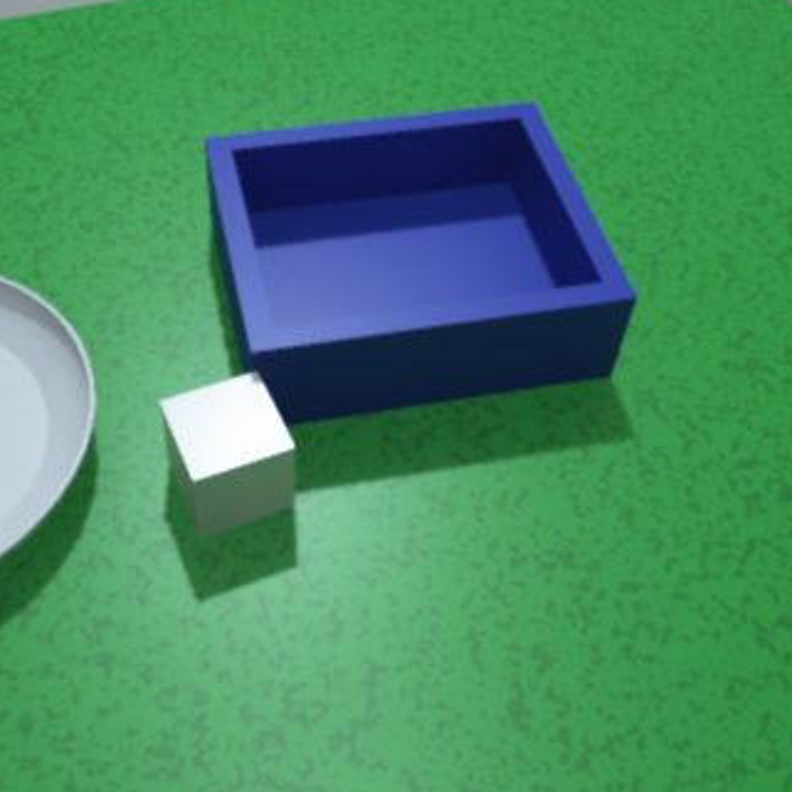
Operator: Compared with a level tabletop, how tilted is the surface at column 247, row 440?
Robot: 0°
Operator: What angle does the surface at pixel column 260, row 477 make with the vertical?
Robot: 0°
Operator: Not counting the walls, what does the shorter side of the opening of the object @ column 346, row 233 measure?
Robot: 88 millimetres
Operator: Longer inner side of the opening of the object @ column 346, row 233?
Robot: 109 millimetres
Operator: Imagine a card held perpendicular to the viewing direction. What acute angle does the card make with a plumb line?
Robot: 51°
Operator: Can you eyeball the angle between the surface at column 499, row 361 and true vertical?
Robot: 0°
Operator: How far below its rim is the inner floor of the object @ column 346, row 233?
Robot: 31 millimetres
